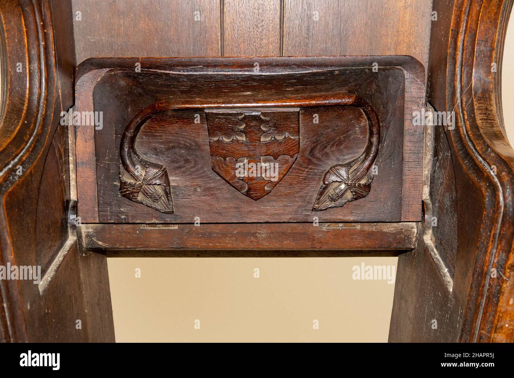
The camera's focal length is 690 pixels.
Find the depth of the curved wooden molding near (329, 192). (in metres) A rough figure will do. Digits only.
1.21
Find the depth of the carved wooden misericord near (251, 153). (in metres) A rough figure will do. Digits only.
1.19
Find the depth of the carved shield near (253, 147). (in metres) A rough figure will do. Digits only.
1.18
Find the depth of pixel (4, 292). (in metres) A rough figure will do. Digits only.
0.99
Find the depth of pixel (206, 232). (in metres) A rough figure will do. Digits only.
1.23
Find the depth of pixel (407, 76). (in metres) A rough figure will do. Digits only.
1.18
